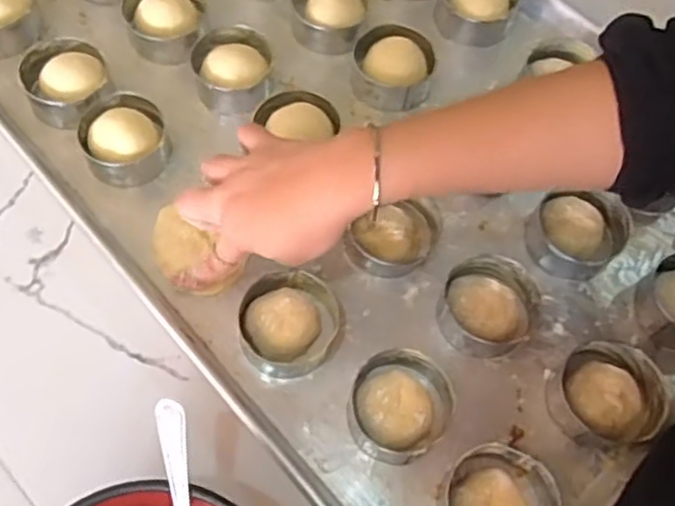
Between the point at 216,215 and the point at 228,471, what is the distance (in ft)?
0.51

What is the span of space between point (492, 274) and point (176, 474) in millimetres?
241

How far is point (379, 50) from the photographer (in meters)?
0.53

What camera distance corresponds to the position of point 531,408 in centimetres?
44.2

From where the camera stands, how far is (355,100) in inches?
21.21

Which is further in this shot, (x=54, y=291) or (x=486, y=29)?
(x=486, y=29)

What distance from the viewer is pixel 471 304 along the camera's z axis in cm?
45.1

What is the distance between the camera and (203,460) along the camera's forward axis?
42.5cm

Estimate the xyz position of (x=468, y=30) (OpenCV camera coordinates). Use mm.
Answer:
(103, -178, 564)

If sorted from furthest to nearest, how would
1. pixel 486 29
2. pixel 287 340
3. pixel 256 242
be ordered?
pixel 486 29, pixel 287 340, pixel 256 242

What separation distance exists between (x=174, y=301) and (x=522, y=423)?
23.6 centimetres

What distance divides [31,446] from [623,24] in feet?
1.34

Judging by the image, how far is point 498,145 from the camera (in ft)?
1.17

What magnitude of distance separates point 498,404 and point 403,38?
278mm

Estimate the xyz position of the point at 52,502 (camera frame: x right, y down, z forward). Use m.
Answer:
(-0.167, 0.145, 0.396)

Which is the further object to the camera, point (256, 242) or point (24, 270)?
point (24, 270)

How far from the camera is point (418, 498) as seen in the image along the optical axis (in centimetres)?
41.4

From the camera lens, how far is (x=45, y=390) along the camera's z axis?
43.0 centimetres

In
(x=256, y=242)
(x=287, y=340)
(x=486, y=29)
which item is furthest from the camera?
(x=486, y=29)

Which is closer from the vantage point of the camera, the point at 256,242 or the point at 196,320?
the point at 256,242

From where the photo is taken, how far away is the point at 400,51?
528 millimetres

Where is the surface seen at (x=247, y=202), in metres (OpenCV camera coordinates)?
(-0.052, -0.029, 0.395)

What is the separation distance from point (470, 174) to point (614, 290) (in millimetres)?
179
